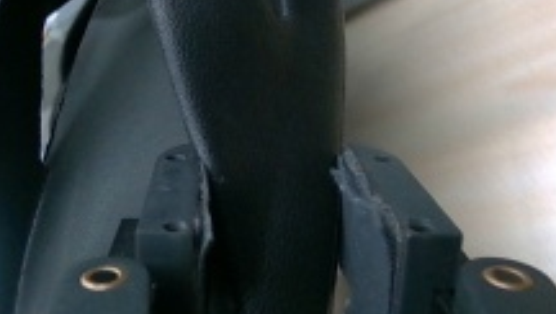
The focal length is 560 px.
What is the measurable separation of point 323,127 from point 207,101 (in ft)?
0.073

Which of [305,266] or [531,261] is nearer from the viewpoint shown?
[305,266]

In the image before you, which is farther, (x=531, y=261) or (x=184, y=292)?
(x=531, y=261)

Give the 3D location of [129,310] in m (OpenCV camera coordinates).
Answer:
(-0.016, 0.017, 0.060)

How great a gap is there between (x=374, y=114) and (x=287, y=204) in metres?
0.145

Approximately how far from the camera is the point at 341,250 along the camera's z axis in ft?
0.301

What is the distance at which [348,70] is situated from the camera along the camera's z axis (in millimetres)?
251

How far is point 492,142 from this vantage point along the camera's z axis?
0.186 m

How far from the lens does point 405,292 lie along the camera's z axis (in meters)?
0.072

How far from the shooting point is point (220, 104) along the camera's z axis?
0.289 feet

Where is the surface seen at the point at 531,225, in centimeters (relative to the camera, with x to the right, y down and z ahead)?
(7.0, 1.9, 16.4)

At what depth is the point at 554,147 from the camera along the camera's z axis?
172 millimetres

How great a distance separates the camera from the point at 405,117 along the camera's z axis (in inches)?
8.46

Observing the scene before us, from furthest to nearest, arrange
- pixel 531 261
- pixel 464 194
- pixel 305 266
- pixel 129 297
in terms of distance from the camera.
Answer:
pixel 464 194 → pixel 531 261 → pixel 305 266 → pixel 129 297

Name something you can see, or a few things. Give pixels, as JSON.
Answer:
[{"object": "flip-flop", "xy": [196, 9]}]

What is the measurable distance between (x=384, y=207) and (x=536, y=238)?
102 millimetres

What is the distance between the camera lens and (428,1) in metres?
0.243
